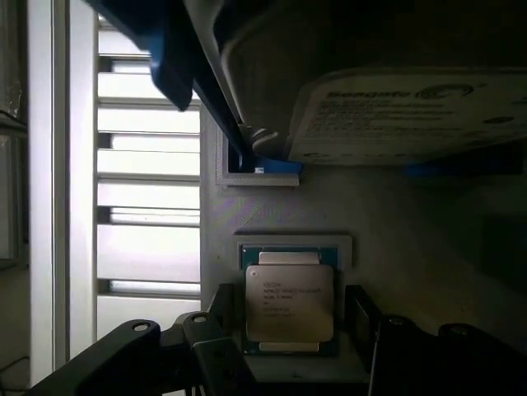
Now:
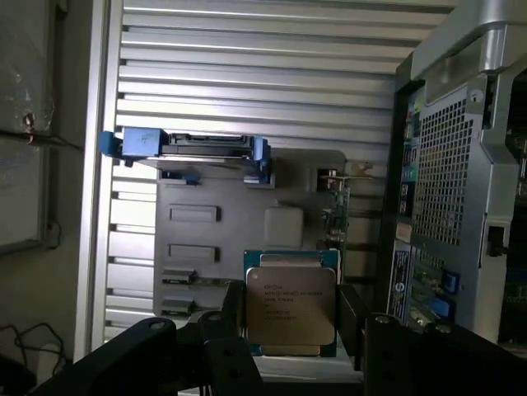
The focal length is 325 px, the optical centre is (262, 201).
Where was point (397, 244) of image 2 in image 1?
out of view
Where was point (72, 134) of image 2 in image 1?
hidden
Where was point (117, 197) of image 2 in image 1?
[109, 219]
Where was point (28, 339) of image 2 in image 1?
[9, 378]
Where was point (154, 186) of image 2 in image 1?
[192, 190]
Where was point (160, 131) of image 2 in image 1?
out of view
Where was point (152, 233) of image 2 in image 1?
[193, 296]
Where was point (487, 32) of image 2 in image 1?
out of view
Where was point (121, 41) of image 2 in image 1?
out of view
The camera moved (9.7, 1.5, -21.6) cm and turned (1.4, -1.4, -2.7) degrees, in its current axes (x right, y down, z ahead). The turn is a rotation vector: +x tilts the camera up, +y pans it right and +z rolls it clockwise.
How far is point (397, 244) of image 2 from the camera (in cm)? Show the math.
Match in image 1: out of view, so can't triangulate
Depth by eye ~ 35.7 cm
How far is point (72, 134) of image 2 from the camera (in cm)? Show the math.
Match in image 1: hidden, so can't triangulate
Depth by eye ~ 121.4 cm
